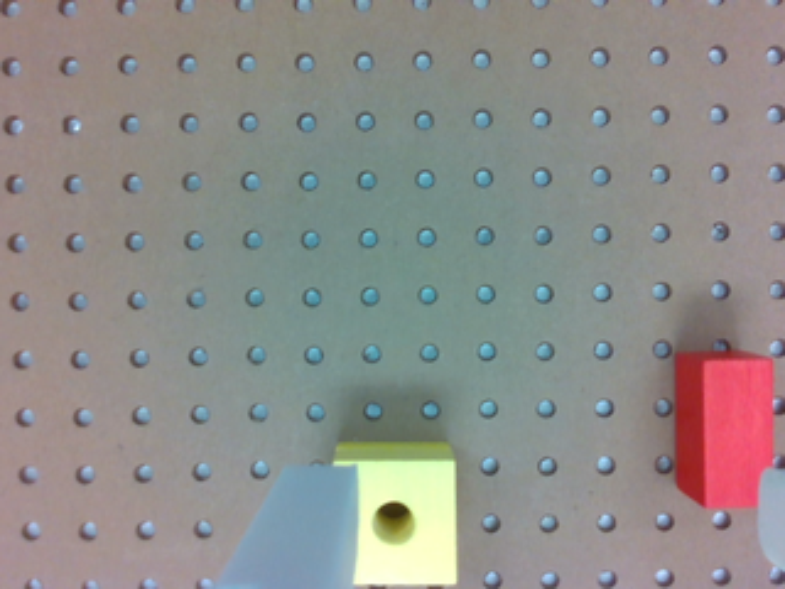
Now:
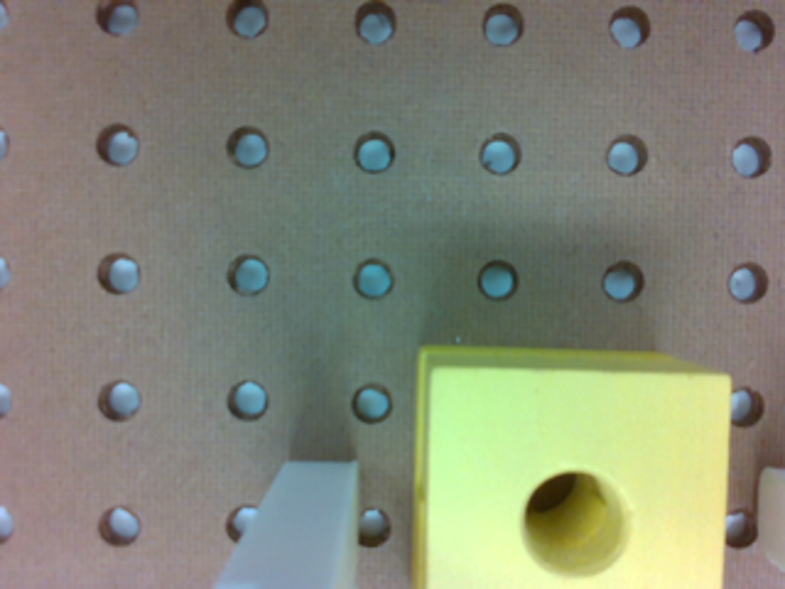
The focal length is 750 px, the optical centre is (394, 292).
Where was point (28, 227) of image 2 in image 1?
[158, 395]
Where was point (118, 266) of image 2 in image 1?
[199, 410]
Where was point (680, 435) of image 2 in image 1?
[435, 486]
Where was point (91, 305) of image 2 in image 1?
[188, 429]
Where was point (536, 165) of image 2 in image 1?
[388, 358]
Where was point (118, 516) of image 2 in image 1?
[202, 525]
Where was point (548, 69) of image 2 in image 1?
[392, 315]
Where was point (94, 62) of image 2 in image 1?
[186, 320]
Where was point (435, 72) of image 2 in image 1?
[340, 318]
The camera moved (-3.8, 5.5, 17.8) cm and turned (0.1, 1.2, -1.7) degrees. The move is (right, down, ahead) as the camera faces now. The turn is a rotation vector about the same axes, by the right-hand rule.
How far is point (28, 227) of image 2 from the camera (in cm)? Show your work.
Match in image 1: (158, 395)
Lens distortion: small
Without the rotation = (158, 395) rotated by (-0.1, -1.2, 1.7) degrees = (138, 390)
Disparity in y = 390 − 227 = 163 px
Pixels from centre = 390 − 292 = 98 px
Depth = (focal length × move down − pixels from centre × move ahead) / disparity = (750 × 5.5 − 98 × 17.8) / 163 = (4125 − 1744.4) / 163 = 2380.6 / 163 = 14.6 cm
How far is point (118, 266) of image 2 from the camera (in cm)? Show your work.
Match in image 1: (199, 410)
Lens distortion: small
Without the rotation = (199, 410) rotated by (-0.1, -1.2, 1.7) degrees = (179, 406)
Disparity in y = 406 − 266 = 140 px
Pixels from centre = 406 − 292 = 114 px
Depth = (focal length × move down − pixels from centre × move ahead) / disparity = (750 × 5.5 − 114 × 17.8) / 140 = (4125 − 2029.2) / 140 = 2095.8 / 140 = 15.0 cm
